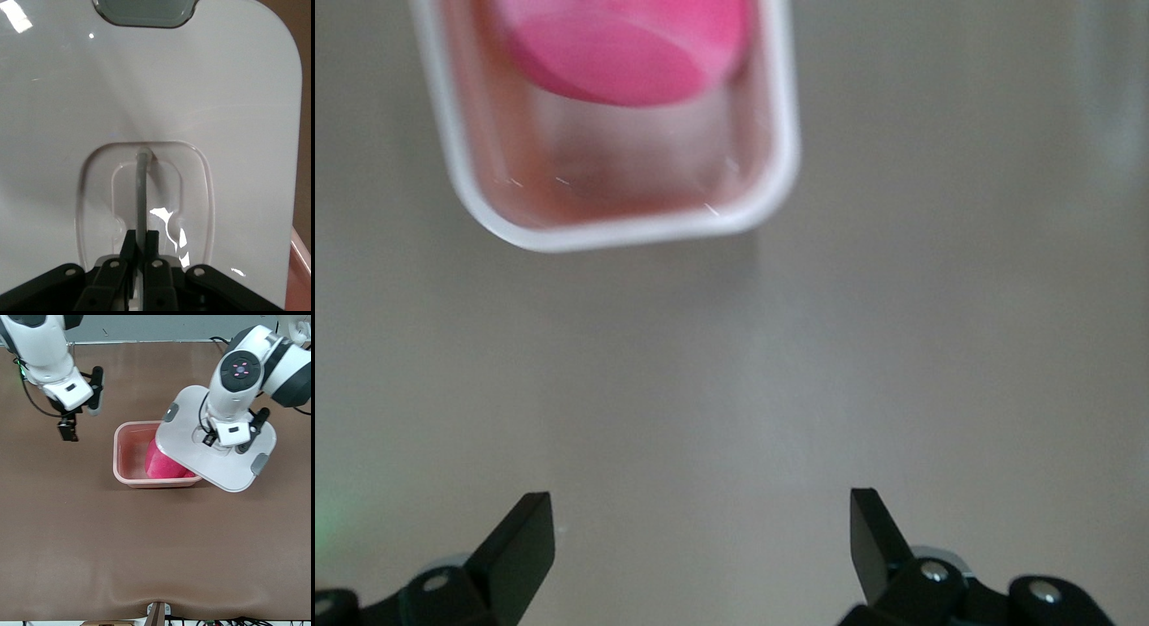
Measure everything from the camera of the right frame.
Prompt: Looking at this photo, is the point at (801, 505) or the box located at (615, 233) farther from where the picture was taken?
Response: point at (801, 505)

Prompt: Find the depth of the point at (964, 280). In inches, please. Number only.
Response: 20.6

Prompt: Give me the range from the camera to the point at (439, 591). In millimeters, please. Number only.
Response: 100

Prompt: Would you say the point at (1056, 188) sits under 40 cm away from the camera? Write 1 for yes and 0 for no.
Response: 0

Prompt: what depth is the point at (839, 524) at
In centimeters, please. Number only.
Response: 56.0

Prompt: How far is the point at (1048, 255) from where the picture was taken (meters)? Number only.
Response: 0.525

